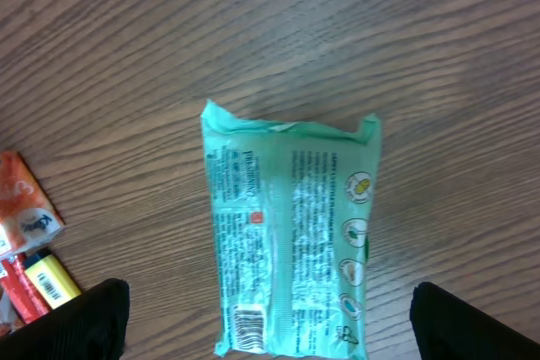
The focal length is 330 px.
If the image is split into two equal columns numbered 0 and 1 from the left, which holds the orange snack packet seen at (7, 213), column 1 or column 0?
column 0

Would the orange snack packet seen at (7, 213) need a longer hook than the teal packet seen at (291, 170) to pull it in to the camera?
yes

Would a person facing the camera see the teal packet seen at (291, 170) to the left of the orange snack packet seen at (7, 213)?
yes

